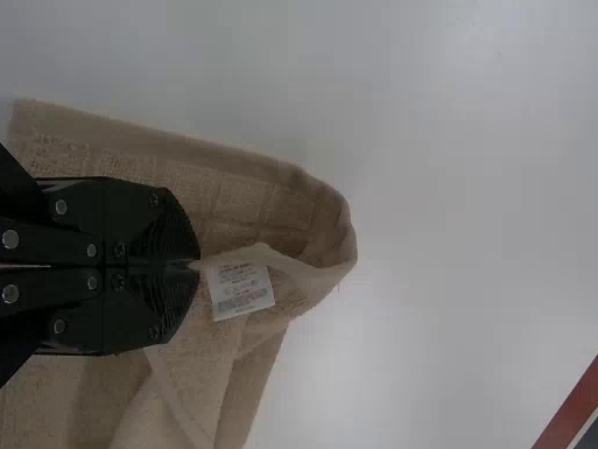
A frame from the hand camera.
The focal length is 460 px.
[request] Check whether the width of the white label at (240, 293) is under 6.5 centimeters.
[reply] Yes.
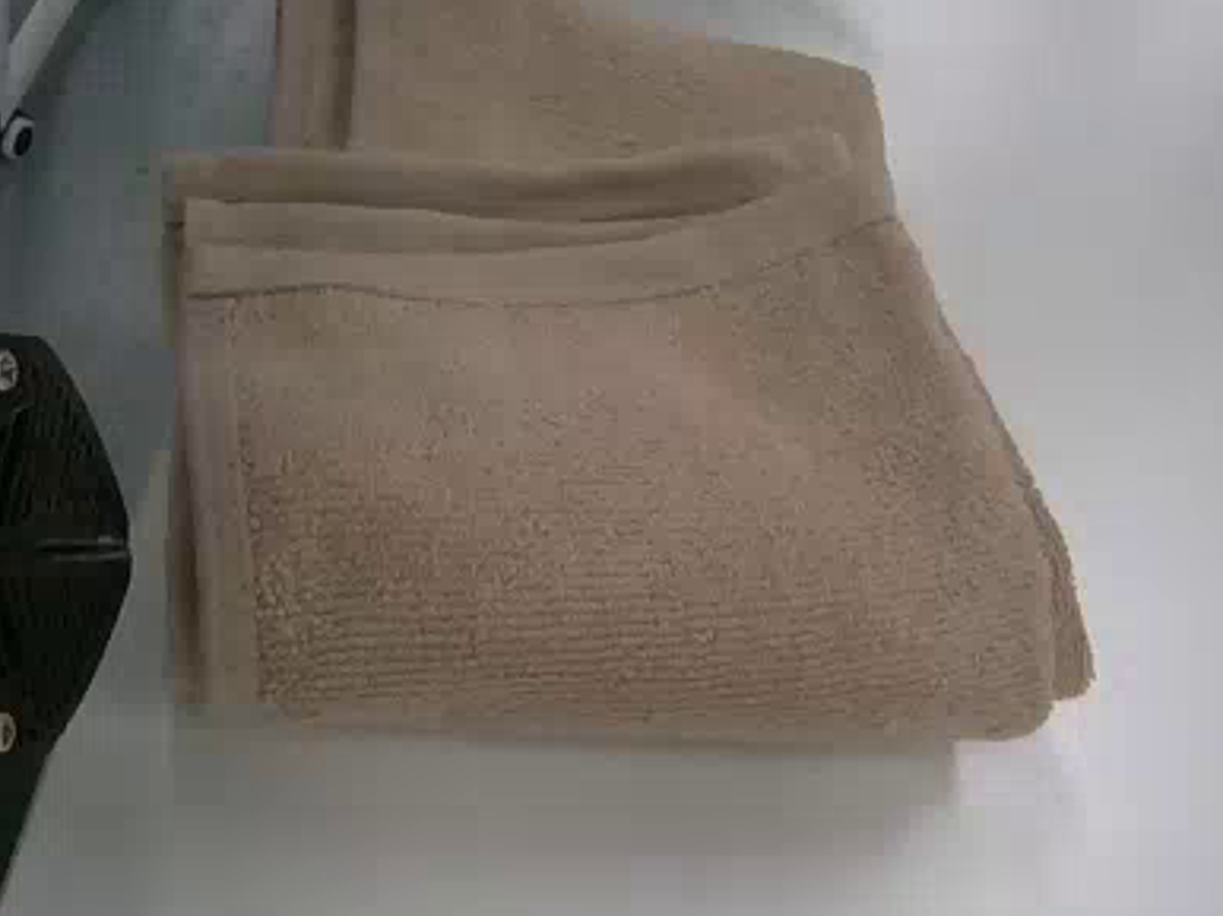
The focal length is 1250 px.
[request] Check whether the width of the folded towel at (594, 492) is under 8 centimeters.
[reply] No.
